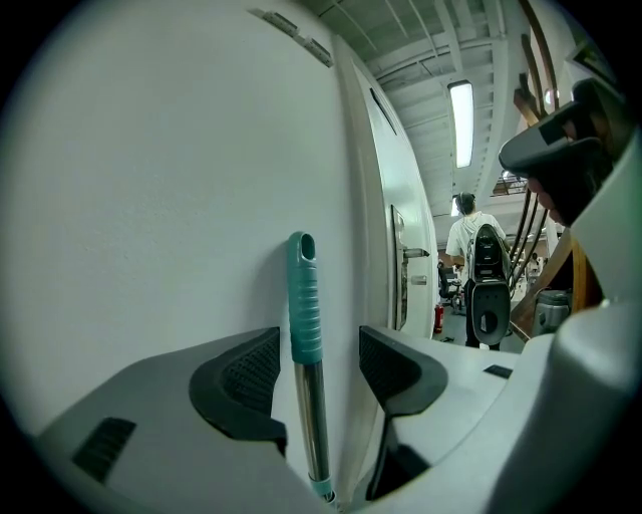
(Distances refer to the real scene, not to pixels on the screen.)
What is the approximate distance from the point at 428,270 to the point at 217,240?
1.301 m

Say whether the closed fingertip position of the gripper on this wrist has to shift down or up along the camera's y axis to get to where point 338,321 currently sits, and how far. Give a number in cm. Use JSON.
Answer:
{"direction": "down", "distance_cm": 2.3}

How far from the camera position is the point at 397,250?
14.50 inches

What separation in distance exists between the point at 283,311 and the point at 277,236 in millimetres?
61

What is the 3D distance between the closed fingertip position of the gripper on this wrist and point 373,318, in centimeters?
13.4

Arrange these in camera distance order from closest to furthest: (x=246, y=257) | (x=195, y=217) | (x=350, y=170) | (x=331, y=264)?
(x=195, y=217)
(x=246, y=257)
(x=331, y=264)
(x=350, y=170)

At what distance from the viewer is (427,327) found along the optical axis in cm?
100.1

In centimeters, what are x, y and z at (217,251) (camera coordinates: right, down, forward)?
(-6.4, -0.3, 8.2)

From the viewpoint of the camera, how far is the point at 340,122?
0.212 m

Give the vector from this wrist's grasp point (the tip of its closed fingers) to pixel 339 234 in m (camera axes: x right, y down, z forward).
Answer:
(0.013, -0.081, 0.071)

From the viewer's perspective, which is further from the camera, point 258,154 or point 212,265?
point 258,154

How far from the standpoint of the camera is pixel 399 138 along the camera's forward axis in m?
0.778

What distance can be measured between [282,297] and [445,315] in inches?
184.54

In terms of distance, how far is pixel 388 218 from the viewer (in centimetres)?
35.5

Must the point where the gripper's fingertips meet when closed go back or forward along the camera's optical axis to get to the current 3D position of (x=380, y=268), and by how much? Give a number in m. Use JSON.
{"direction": "forward", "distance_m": 0.109}

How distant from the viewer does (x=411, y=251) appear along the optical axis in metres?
0.360

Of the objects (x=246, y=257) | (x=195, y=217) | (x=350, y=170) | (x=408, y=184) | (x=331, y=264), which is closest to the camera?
(x=195, y=217)

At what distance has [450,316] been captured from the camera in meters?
2.978

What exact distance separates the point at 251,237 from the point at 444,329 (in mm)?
3475

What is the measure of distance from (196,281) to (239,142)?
105 millimetres

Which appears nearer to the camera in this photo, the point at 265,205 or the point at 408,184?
the point at 265,205

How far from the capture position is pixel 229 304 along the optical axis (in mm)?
84

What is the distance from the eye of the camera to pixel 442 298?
11.526ft

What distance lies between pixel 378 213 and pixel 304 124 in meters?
0.163

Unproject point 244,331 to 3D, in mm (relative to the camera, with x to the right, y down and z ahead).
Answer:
(-55, 53, 93)

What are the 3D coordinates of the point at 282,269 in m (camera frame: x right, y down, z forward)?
(-0.034, 0.011, 0.128)

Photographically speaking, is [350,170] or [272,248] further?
[350,170]
